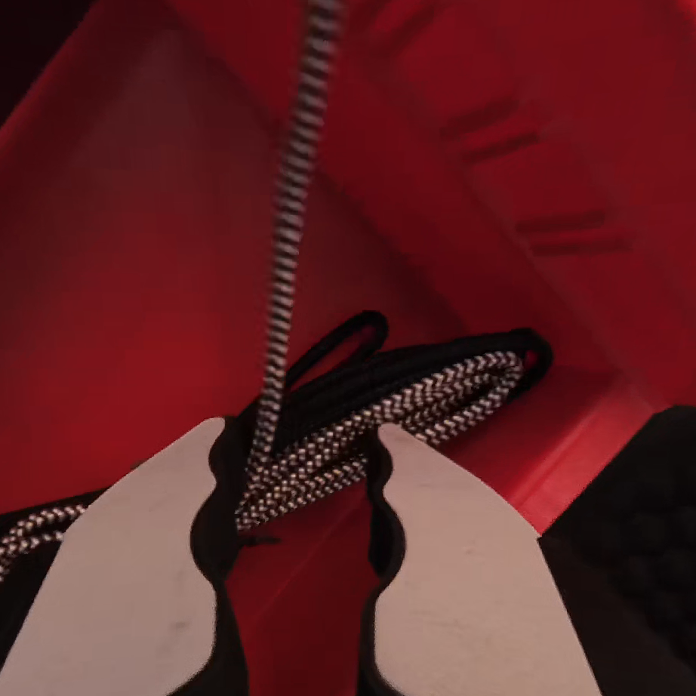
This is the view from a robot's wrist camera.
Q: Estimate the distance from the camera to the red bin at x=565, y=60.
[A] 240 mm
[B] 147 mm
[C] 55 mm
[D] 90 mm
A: [D] 90 mm
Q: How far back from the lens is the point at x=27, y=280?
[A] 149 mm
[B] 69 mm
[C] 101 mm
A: [A] 149 mm
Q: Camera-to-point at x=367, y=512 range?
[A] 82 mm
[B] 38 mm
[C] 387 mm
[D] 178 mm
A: [D] 178 mm
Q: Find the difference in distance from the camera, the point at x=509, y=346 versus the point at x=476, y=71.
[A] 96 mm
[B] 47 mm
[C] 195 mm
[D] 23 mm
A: [B] 47 mm
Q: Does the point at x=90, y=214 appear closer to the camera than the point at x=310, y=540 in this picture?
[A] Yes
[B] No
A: [A] Yes
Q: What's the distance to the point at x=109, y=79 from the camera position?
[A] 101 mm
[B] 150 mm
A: [B] 150 mm
